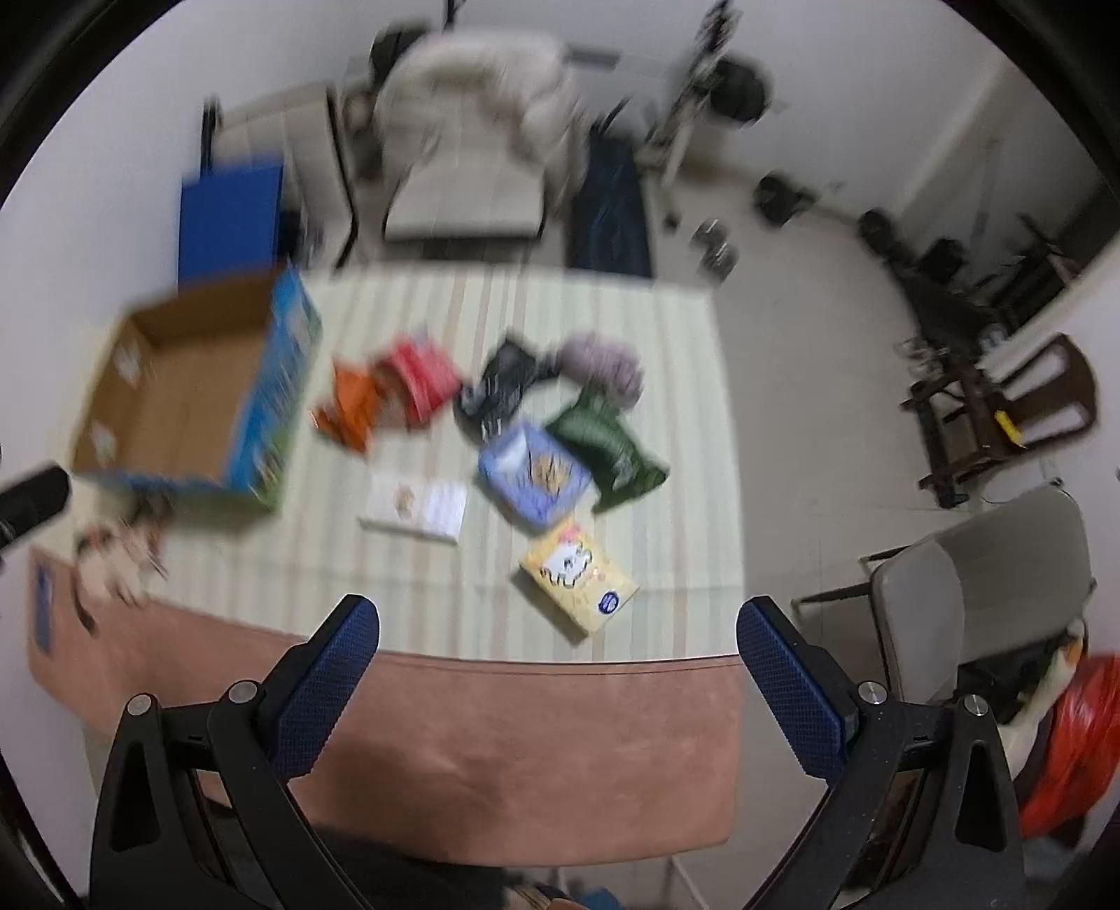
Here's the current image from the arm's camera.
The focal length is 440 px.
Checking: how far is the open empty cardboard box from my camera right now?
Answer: Approx. 47.3 cm.
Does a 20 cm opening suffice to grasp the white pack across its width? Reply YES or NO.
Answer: YES.
